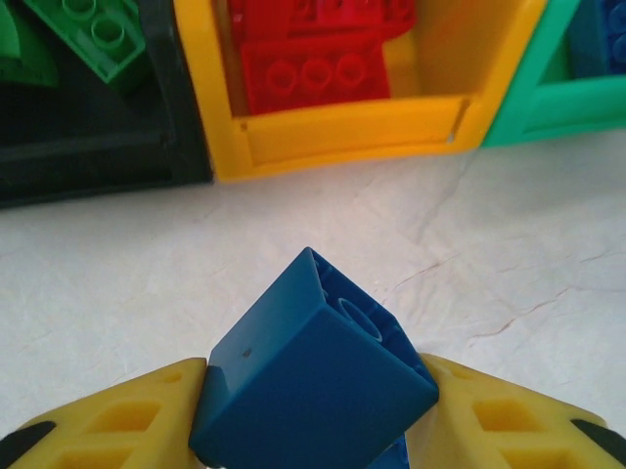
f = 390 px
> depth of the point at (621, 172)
0.222 metres
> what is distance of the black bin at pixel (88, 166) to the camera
0.145 metres
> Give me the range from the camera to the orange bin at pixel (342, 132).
0.156 metres
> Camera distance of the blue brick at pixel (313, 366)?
0.071 metres
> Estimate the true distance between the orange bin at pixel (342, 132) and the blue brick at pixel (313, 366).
0.109 metres
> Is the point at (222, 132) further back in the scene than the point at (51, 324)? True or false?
false
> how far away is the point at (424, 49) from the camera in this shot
0.186 metres
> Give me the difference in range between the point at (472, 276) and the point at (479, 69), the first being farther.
0.059 metres
